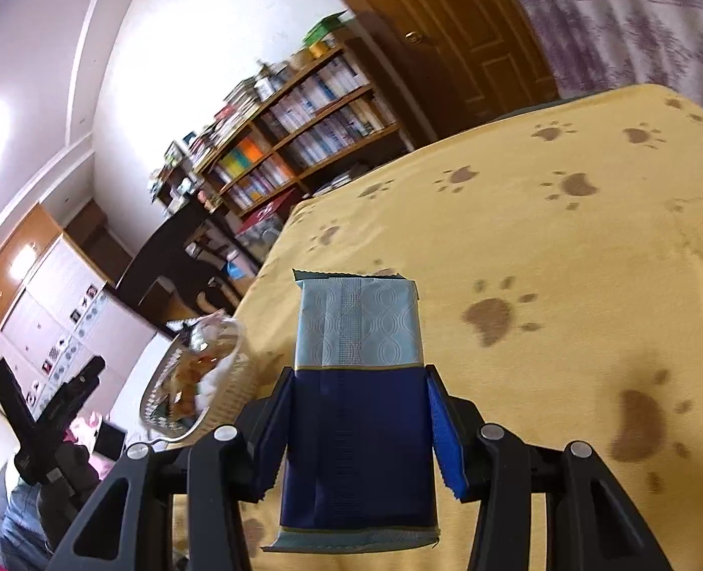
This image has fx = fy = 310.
What distance is the spot at pixel x=177, y=202 from the camera at (metres)? Round it. Format: JSON -> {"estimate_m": 2.83}
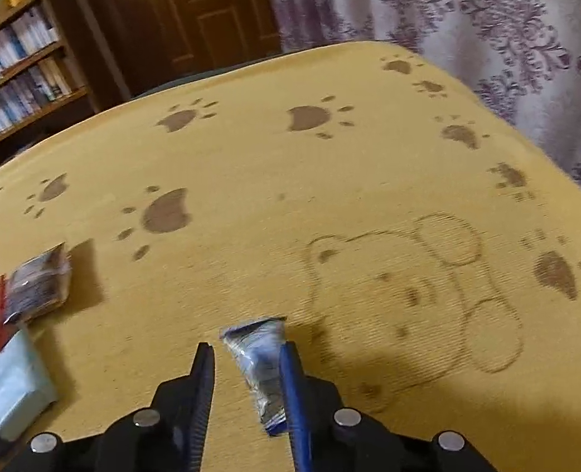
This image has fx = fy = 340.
What distance is the spot at pixel x=224, y=251 from the camera at (metres)? Round it. Format: JSON -> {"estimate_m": 0.19}
